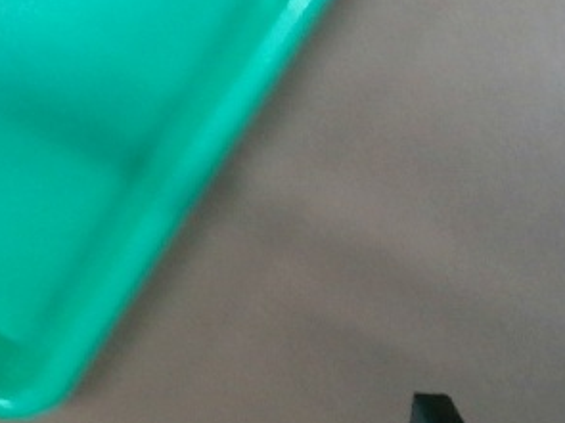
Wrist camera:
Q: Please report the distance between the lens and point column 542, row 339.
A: 313 mm
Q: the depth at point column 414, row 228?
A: 298 mm
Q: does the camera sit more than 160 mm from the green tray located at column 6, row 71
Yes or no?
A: yes
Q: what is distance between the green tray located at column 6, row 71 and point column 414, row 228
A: 171 mm
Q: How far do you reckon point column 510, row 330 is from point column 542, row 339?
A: 14 mm
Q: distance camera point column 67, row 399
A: 323 mm
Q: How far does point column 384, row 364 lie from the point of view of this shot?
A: 317 mm
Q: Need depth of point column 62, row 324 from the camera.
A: 292 mm
